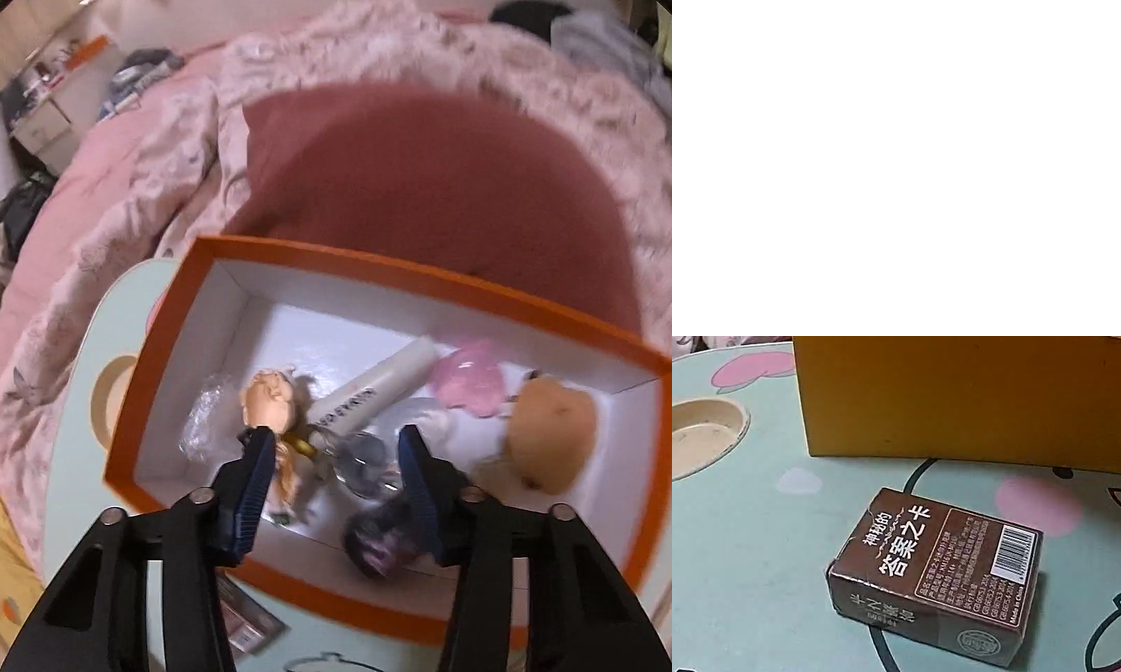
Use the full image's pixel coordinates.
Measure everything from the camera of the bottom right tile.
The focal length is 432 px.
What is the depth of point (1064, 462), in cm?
17.7
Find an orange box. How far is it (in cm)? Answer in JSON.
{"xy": [1033, 413], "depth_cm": 15.9}
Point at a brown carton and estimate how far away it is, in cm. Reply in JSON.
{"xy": [936, 587], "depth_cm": 11.4}
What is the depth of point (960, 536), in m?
0.125
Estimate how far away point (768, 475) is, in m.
0.176
